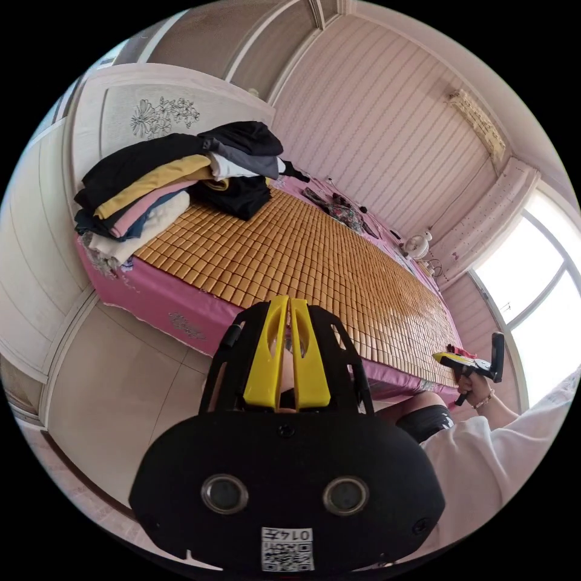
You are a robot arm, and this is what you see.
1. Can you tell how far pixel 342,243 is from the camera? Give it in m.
0.797 metres
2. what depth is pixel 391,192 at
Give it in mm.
1639 millimetres
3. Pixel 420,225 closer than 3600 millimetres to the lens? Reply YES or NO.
YES
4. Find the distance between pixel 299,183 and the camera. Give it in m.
1.207 metres
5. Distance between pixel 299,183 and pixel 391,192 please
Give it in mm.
1277 millimetres
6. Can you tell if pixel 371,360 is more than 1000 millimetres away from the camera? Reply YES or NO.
NO
